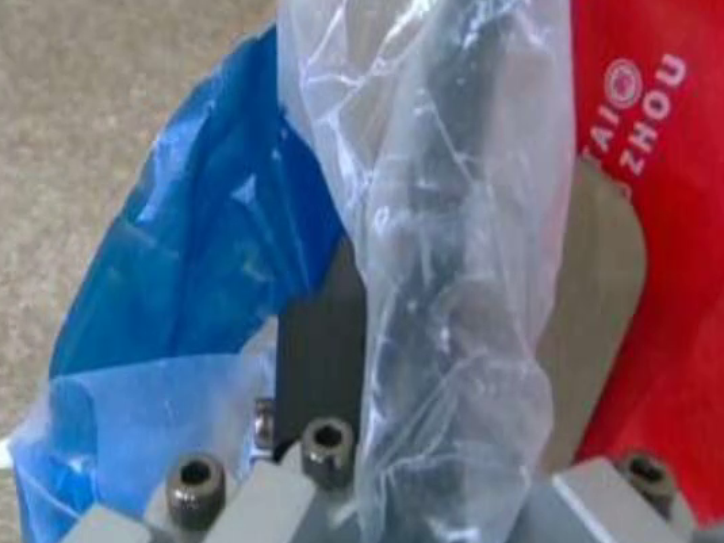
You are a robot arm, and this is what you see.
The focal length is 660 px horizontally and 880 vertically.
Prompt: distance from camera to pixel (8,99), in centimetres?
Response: About 42.7 centimetres from the camera.

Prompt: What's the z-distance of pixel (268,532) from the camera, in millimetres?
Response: I'd say 82 millimetres.

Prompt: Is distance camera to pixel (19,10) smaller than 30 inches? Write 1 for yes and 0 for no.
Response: 1

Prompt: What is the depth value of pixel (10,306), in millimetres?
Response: The camera is 388 millimetres from pixel (10,306).

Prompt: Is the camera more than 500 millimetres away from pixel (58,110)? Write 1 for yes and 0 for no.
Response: 0

